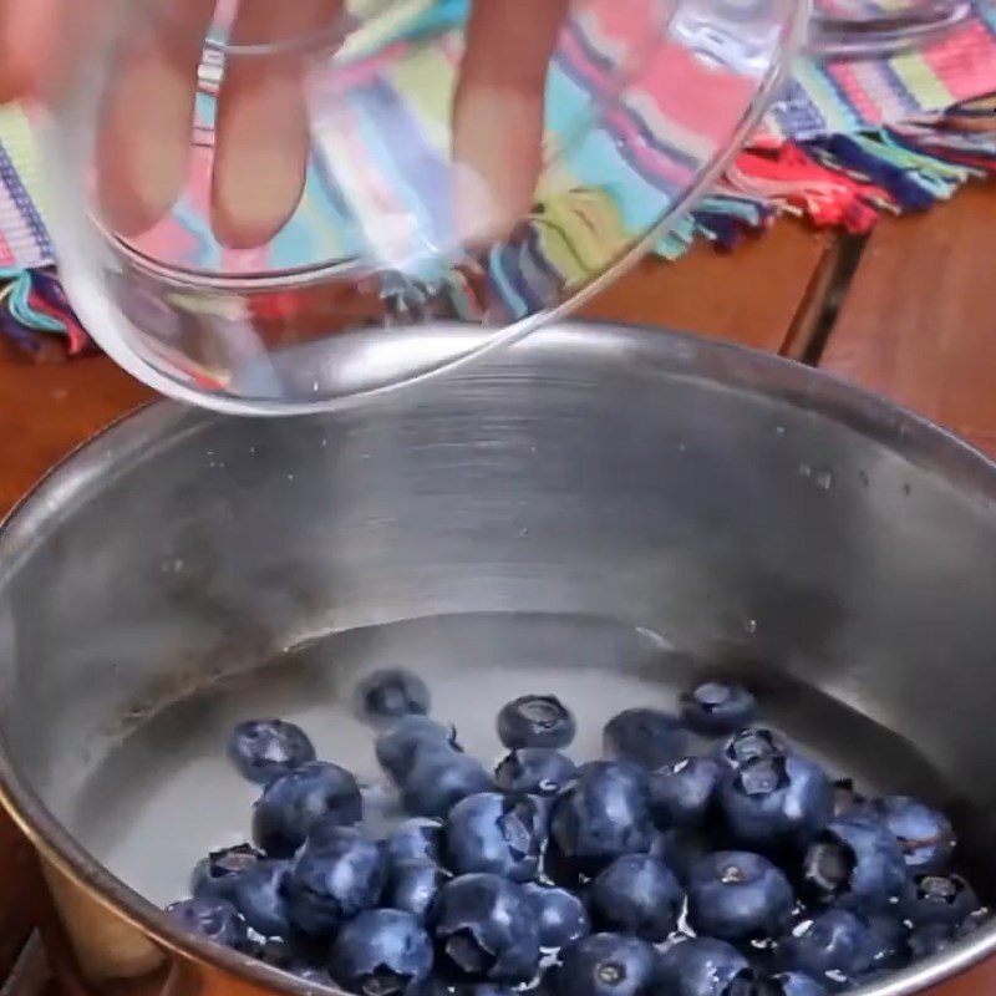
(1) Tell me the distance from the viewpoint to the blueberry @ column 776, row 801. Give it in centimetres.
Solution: Around 38.0 cm.
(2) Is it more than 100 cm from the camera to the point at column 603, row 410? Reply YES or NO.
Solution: NO
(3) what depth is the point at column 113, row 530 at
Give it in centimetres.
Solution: Roughly 38.7 cm from the viewpoint.
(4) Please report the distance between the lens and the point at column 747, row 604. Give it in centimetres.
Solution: Approximately 42.2 cm.
